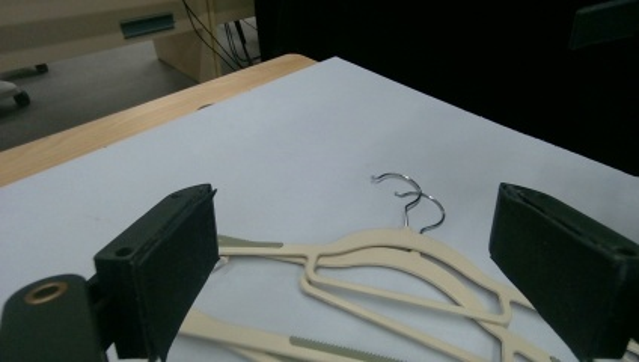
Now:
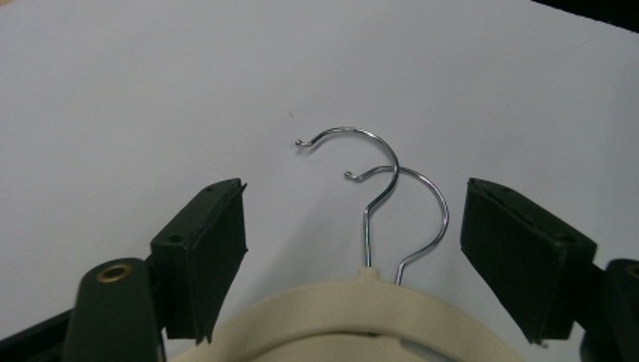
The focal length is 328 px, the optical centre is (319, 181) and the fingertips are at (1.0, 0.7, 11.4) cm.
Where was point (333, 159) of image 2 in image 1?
[389, 186]
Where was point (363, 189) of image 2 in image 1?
[403, 200]
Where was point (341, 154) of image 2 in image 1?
[392, 185]
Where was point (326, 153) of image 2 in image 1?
[385, 183]
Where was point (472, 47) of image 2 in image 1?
[461, 143]
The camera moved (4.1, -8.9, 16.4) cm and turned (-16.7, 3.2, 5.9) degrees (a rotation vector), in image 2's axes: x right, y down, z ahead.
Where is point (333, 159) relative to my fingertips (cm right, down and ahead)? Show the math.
Match in image 1: (389, 186)
Lens distortion: small
Corrected for the turn = (389, 186) rotated by (16.7, -3.2, -5.9) degrees = (368, 82)
Parallax in y = 82 - 159 = -77 px
Pixels from centre = 82 - 181 = -99 px
Depth = (focal length * move down - pixels from centre * move ahead) / parallax = (328 * (-8.9) - (-99) * 16.4) / (-77) = (-2919.2 - (-1623.6)) / (-77) = -1295.6 / (-77) = 16.8 cm
Right of the camera = (x - centre x) * depth / focal length = (333 - 319) * 16.8 / 328 = 0.7 cm
Down from the camera = (y - centre y) * depth / focal length = (159 - 181) * 16.8 / 328 = -1.1 cm
Offset = (right, down, depth) - fingertips = (0.7, -1.1, 16.8) - (1.0, 0.7, 11.4) = (-0.3, -1.8, 5.4) cm
If I closed now, would that point be between the fingertips? no
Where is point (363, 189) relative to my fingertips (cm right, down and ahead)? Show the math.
Match in image 1: (403, 200)
Lens distortion: small
Corrected for the turn = (403, 200) rotated by (16.7, -3.2, -5.9) degrees = (382, 95)
Parallax in y = 95 - 189 = -94 px
Pixels from centre = 95 - 181 = -86 px
Depth = (focal length * move down - pixels from centre * move ahead) / parallax = (328 * (-8.9) - (-86) * 16.4) / (-94) = (-2919.2 - (-1410.4)) / (-94) = -1508.8 / (-94) = 16.1 cm
Right of the camera = (x - centre x) * depth / focal length = (363 - 319) * 16.1 / 328 = 2.2 cm
Down from the camera = (y - centre y) * depth / focal length = (189 - 181) * 16.1 / 328 = 0.4 cm
Offset = (right, down, depth) - fingertips = (2.2, 0.4, 16.1) - (1.0, 0.7, 11.4) = (1.2, -0.3, 4.7) cm
If I closed now, would that point be between the fingertips? no
